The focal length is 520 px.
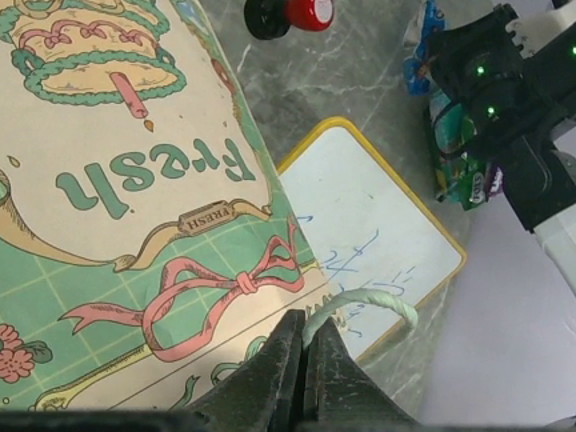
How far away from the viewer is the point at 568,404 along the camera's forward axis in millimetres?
763

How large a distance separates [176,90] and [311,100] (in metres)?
0.34

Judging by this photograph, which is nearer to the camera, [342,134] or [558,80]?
[342,134]

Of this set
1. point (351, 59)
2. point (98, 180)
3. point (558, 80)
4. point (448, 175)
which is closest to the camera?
point (98, 180)

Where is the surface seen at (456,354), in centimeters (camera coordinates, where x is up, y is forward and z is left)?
(-25.0, 90.8, -30.6)

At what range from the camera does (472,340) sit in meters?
0.90

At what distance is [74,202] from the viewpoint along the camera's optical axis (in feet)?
0.64

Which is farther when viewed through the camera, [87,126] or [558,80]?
[558,80]

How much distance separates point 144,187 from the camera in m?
0.20

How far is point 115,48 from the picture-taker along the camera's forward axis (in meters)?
0.23

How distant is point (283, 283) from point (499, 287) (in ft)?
2.61

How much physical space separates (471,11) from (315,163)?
0.56 m

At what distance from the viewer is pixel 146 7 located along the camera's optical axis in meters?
0.25

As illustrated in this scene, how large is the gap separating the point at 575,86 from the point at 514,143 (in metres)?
0.07

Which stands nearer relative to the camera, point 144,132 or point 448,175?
point 144,132

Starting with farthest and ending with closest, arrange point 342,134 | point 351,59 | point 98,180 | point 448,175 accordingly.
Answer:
point 448,175 → point 351,59 → point 342,134 → point 98,180

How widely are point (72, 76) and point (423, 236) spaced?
0.38 meters

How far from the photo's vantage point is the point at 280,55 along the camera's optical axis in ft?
1.71

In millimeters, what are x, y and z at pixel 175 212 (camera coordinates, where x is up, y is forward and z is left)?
(1, 206, 43)

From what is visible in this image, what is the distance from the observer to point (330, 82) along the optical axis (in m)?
0.58

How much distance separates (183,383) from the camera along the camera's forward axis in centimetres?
18.2

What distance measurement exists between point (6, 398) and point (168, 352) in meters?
0.05

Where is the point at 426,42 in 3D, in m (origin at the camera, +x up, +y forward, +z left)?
(0.202, 0.612, -0.161)
